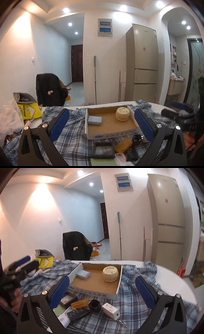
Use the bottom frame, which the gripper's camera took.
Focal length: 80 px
Quick one: depth of the amber case at x=80, y=303? Give it in centimetres. Roughly is fine. -> ~20 cm
How far from the camera would you say the dark card box at x=78, y=313 is? Give it in centimetres. Roughly is fine. -> ~18 cm
is the round cream jar at x=110, y=273 thinner than 10 cm across -> yes
Between the small blue-grey box at x=82, y=273 and the round cream jar at x=110, y=273, what's closest to the camera? -> the round cream jar
how far away is the small black pot at x=94, y=305 from the camera in this shot
Give it in centimetres. Roughly is fine. -> ~21 cm
In three-dimensional space, how far apart are the black tray at x=67, y=299 and the shallow cardboard box at x=94, y=294? Give it in centimetres. Roughly is fine. -> ~12 cm
